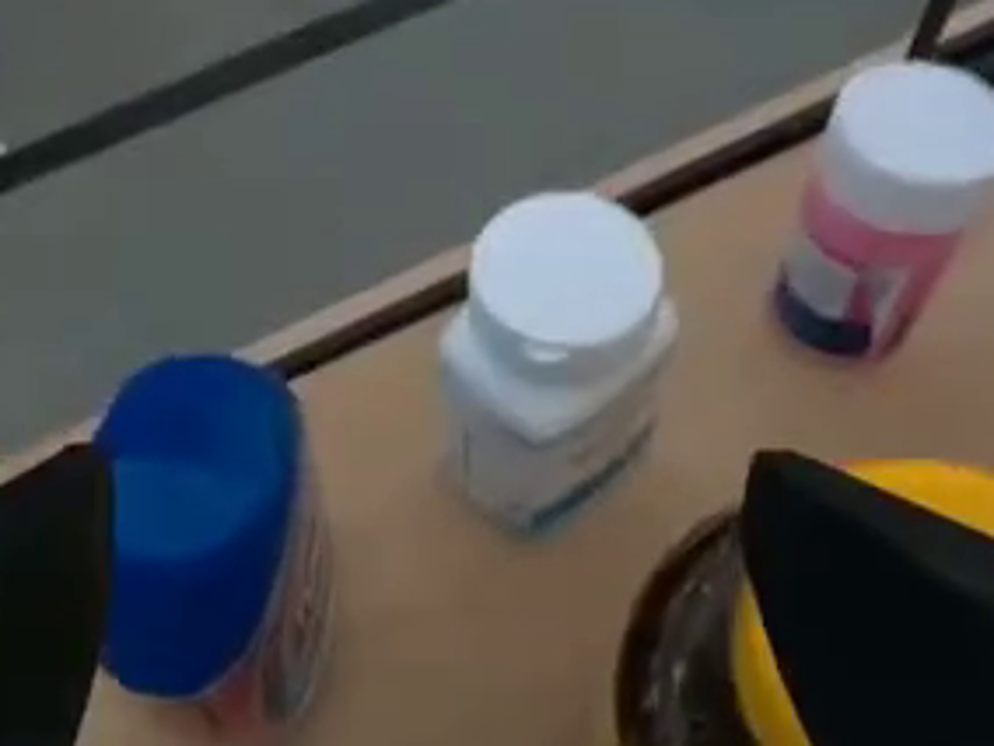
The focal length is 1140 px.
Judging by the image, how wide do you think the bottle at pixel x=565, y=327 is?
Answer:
1.9 inches
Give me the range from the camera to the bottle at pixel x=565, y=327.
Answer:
8.7 inches
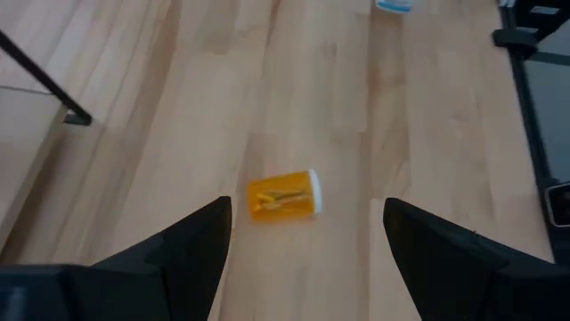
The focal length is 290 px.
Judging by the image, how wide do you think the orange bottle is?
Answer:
1.6 inches
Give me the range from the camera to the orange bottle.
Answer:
10.6 inches
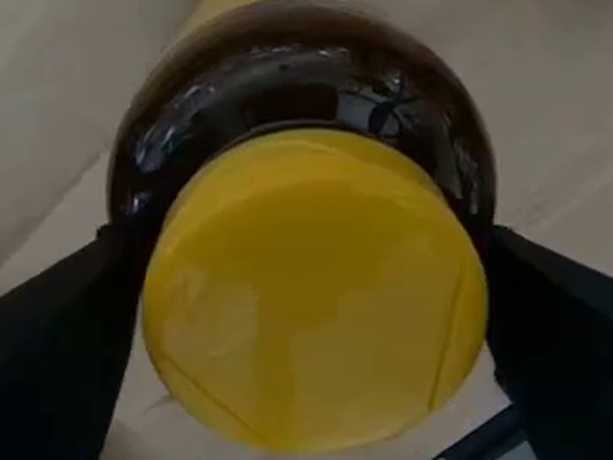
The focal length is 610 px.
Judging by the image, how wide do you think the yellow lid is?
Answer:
1.7 inches
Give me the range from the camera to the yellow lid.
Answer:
3.1 inches
